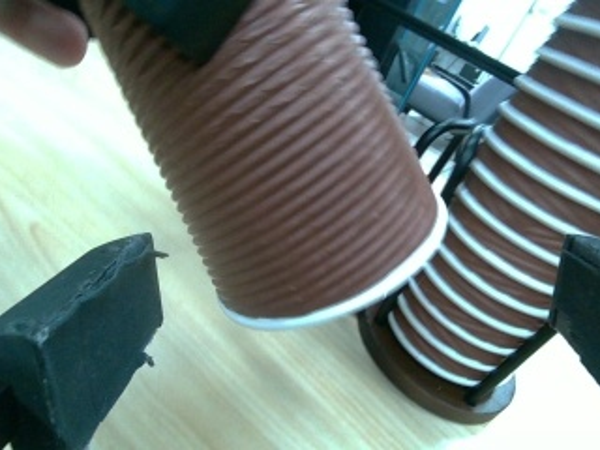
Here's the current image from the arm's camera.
Prompt: Please tell me whether point (49, 261) or point (522, 188) is farther from the camera.
[A] point (49, 261) [B] point (522, 188)
Response: [A] point (49, 261)

Prompt: camera to point (111, 147) distance pls
[A] 0.304 metres [B] 0.602 metres
Response: [A] 0.304 metres

Prompt: dist point (49, 261) to point (4, 404)?
[A] 0.302 metres [B] 0.158 metres
Response: [B] 0.158 metres

Prompt: Along the viewing direction, how far away is point (0, 257)?
[A] 0.049 metres [B] 0.196 metres [C] 0.098 metres
Response: [B] 0.196 metres

